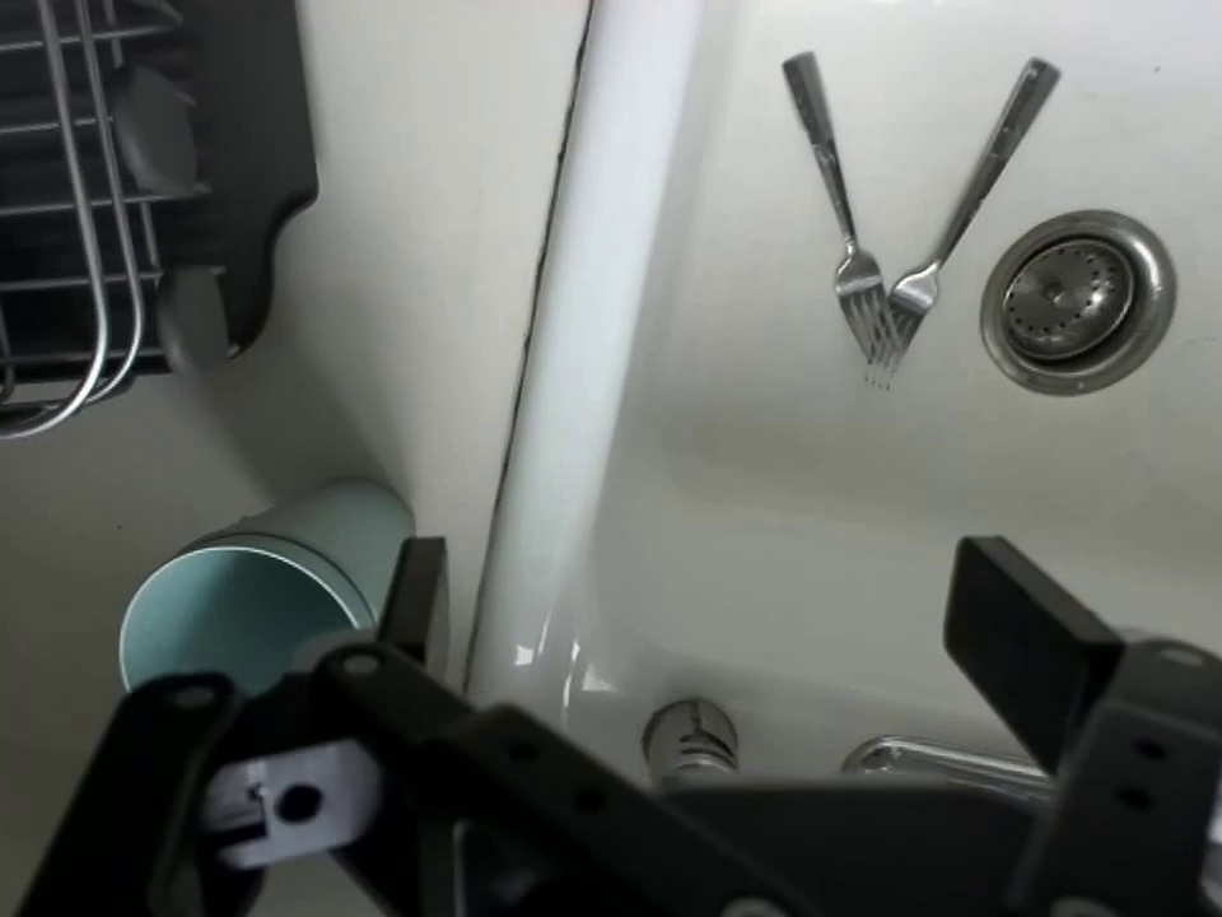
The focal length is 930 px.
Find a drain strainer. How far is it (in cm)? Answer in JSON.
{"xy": [1071, 288], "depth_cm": 58.1}
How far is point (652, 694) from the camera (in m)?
0.45
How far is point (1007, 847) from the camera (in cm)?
8.7
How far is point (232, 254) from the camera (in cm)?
39.3
